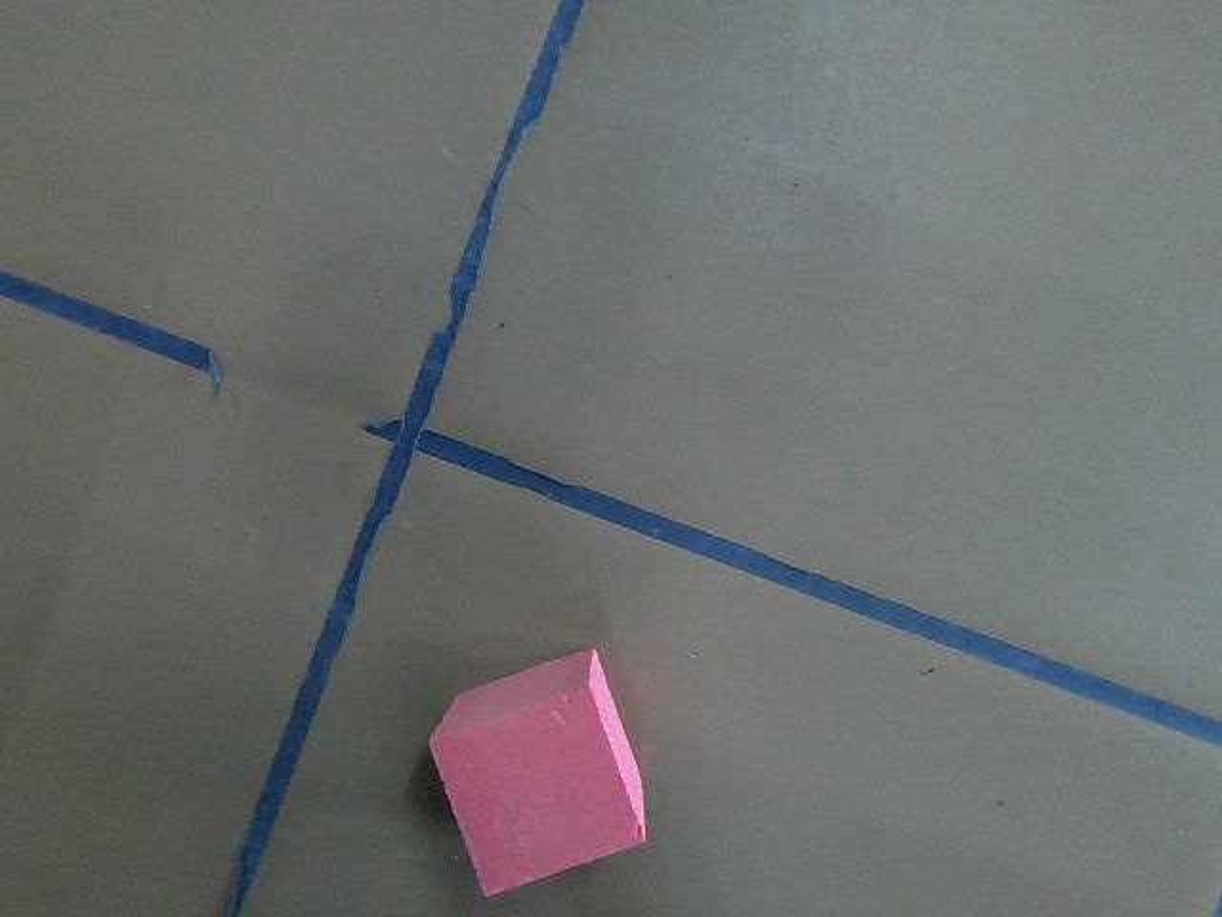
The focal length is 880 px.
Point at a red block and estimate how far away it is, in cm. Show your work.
Position in the image: (531, 755)
Edge pixels: (506, 678), (572, 866)
Size in pixels = √((572 - 506)² + (866 - 678)²) = 199 px
Physical size ≈ 7.5 cm
Depth = focal length · physical size / size in pixels = 880 · 7.5 / 199 = 33.2 cm
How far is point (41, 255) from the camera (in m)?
0.372
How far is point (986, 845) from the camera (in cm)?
37.5
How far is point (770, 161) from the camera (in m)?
0.370
